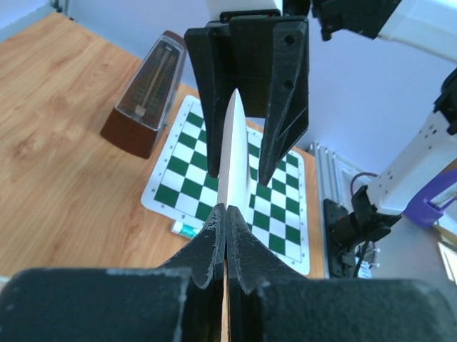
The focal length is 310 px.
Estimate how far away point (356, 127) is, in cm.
84.2
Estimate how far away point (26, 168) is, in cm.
42.8
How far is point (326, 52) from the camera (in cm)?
71.5
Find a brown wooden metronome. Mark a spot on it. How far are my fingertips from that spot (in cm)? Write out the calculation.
Where the fingertips would meet: pixel (226, 210), depth ≈ 14.9 cm
Brown wooden metronome: pixel (136, 121), depth ≈ 49.6 cm
Ahead = object depth - fingertip depth = 49.6 - 14.9 = 34.7 cm
Right of the fingertips ≈ -14.8 cm
Down from the fingertips ≈ -10.2 cm
Straight-line distance = sqrt(ahead^2 + right^2 + down^2) = sqrt(34.7^2 + (-14.8)^2 + (-10.2)^2) = 39.1 cm
